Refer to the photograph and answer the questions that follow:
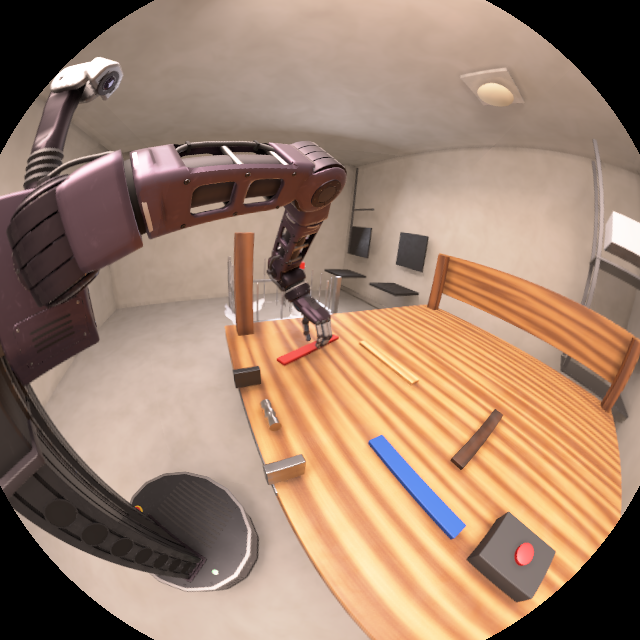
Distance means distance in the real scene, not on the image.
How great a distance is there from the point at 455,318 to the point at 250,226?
3.197 meters

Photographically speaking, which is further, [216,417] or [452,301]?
[452,301]

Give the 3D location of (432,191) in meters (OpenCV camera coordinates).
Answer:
(1.461, -1.669, 2.213)

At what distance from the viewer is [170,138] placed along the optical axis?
1.726m

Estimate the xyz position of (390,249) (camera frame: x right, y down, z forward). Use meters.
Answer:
(1.078, -1.078, 3.084)

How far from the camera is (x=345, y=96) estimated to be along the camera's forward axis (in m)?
1.232

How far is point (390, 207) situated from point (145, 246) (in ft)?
12.580

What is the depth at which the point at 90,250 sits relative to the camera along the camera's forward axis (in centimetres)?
8.8

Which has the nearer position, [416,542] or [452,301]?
[416,542]

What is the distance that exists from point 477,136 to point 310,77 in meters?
1.757

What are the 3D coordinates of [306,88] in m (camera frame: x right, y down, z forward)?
(-0.120, -2.062, 1.136)

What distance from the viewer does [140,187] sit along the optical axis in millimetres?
97

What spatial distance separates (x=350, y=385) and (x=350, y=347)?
175 mm

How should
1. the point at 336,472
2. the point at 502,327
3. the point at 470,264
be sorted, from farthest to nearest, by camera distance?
the point at 502,327 → the point at 470,264 → the point at 336,472

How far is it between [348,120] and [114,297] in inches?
164.99

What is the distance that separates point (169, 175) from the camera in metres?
0.109

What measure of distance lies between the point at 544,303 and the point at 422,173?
2595mm

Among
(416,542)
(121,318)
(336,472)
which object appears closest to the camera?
(416,542)

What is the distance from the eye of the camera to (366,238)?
3.109 metres

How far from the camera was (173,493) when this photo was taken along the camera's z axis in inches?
20.00

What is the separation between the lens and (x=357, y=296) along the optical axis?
387.8 cm

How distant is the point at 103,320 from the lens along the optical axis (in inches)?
79.10

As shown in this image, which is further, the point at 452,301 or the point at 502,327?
the point at 452,301
